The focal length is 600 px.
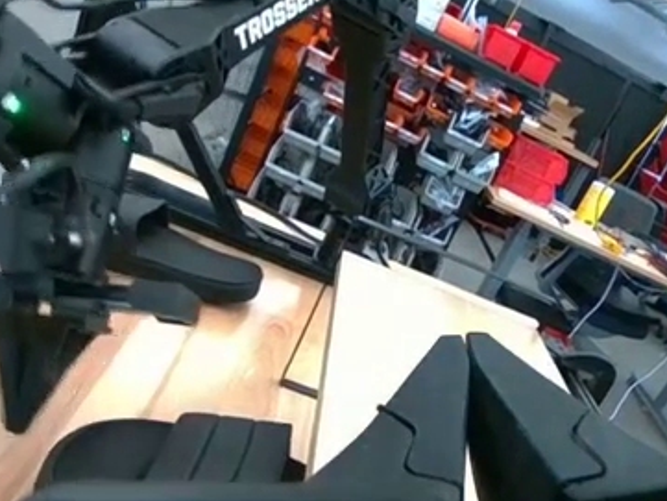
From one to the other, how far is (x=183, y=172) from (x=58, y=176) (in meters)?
0.495

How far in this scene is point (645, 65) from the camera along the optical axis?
4.081 metres

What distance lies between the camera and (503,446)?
0.074 meters

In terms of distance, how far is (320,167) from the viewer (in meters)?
2.194

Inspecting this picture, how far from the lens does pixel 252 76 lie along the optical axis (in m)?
2.399

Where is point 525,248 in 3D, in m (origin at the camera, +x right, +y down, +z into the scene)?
(0.898, -0.008, 2.687)

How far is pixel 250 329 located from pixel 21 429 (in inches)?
10.30

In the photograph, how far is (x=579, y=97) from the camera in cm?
364.0

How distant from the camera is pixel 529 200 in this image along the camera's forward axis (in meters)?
2.337

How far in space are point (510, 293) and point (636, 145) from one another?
5.703 feet

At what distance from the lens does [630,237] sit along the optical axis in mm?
2453

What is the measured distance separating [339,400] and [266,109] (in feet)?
7.098

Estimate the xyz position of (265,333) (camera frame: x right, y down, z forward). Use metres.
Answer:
(-0.068, 0.085, 0.619)

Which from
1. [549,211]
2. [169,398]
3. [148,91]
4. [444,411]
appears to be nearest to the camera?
[444,411]

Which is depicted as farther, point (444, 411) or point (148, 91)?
point (148, 91)

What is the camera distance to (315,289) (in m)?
0.755

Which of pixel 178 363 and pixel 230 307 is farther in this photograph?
pixel 230 307

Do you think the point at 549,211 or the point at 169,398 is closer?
the point at 169,398

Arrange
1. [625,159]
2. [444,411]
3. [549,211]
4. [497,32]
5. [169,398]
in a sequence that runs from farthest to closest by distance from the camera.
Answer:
[625,159], [549,211], [497,32], [169,398], [444,411]

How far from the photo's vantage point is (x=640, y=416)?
249.2 centimetres

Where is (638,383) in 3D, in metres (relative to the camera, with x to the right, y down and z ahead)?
(1.455, 0.636, 2.670)

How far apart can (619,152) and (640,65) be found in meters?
0.914

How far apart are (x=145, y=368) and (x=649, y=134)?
3.885 m
